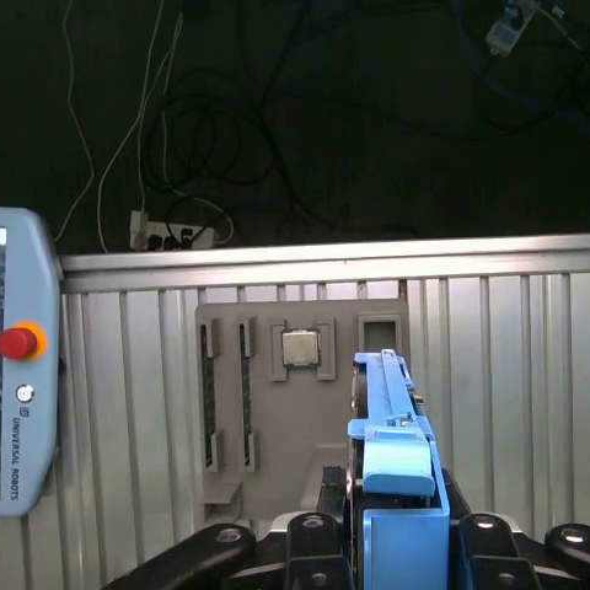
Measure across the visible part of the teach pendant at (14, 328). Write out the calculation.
Physical size ≈ 29.5 cm
Edge pixels: (14, 208), (14, 516)
Apparent size = 516 − 208 = 308 px
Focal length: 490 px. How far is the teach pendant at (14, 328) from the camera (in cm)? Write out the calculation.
Depth = focal length × physical size ÷ apparent size = 490 × 29.5 ÷ 308 = 46.9 cm
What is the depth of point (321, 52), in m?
1.30
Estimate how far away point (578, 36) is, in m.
1.28
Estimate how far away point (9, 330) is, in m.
0.43
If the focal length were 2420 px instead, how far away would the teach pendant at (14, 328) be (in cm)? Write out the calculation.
Depth = focal length × physical size ÷ apparent size = 2420 × 29.5 ÷ 308 = 231.8 cm
